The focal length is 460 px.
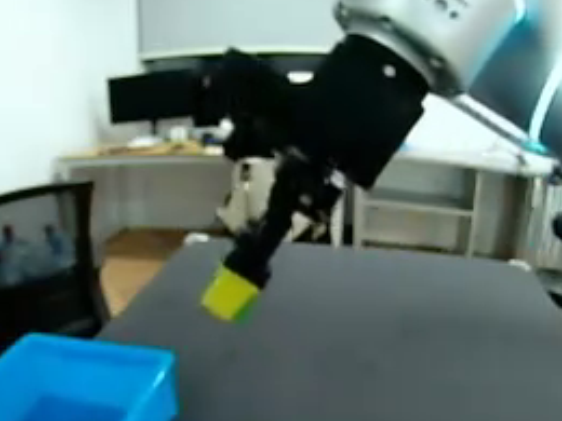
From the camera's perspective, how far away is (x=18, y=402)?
1.199 ft

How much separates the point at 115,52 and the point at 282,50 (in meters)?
1.23

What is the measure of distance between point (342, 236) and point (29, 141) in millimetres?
1981

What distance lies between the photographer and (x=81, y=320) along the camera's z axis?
3.964ft

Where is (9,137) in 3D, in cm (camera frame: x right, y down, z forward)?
(-144.8, -48.1, 217.6)

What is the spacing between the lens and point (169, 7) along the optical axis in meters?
3.26

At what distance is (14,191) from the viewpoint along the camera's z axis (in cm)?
100.0

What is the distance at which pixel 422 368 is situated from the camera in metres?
0.50

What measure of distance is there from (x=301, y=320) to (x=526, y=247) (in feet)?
8.15

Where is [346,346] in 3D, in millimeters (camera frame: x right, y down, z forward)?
(83, 165, 541)

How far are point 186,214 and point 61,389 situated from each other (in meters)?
2.93

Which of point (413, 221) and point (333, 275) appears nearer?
point (333, 275)

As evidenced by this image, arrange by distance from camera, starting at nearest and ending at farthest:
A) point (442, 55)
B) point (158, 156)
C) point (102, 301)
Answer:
1. point (442, 55)
2. point (102, 301)
3. point (158, 156)

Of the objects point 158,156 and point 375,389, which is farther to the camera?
point 158,156

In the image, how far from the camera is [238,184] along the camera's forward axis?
211.4 centimetres

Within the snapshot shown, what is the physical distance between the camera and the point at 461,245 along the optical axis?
297.8 cm

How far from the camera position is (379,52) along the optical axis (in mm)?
245

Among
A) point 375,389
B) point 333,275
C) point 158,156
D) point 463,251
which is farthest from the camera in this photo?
point 463,251

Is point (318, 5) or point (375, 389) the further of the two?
point (318, 5)

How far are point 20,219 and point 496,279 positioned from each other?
1097mm

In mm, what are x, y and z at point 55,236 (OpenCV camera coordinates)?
(-597, 47, 1113)

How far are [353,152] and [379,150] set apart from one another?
0.01m

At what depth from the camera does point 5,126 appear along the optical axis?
2130mm
